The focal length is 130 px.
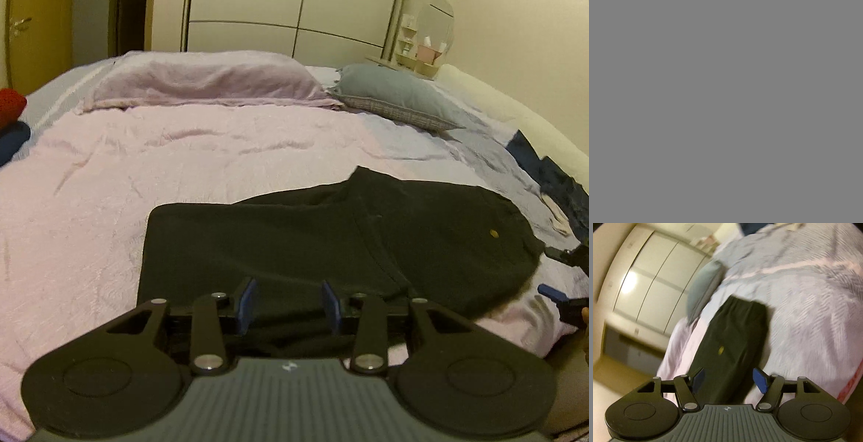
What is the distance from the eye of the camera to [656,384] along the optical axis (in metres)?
0.074

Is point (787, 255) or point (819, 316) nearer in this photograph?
point (819, 316)

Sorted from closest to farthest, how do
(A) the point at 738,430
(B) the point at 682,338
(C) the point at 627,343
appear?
(A) the point at 738,430 → (B) the point at 682,338 → (C) the point at 627,343

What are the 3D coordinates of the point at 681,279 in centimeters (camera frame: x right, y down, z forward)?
(-71.1, -93.0, 165.6)

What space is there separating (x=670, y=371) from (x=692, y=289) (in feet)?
1.807

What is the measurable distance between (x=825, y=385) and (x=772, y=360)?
0.290ft

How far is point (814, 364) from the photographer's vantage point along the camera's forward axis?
0.121 m

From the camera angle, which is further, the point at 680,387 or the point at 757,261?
the point at 757,261

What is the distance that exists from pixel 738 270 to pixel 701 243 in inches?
60.35

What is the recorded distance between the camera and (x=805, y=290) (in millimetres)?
173

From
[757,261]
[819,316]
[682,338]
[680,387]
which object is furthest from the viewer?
[682,338]

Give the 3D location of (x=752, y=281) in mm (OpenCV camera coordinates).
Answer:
(70, -168, 324)

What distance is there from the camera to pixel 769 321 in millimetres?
206

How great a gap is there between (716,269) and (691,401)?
0.586m

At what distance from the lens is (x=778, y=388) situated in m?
0.075

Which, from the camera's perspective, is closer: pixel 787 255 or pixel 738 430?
pixel 738 430

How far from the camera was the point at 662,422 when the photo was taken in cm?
4.1

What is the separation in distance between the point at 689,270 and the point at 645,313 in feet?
3.191

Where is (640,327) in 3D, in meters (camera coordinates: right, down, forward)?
(-1.445, -0.212, 1.712)

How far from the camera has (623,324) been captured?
156.4 centimetres

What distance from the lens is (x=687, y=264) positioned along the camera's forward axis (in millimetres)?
1594

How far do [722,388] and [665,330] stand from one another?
1.998m

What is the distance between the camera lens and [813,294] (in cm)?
15.7
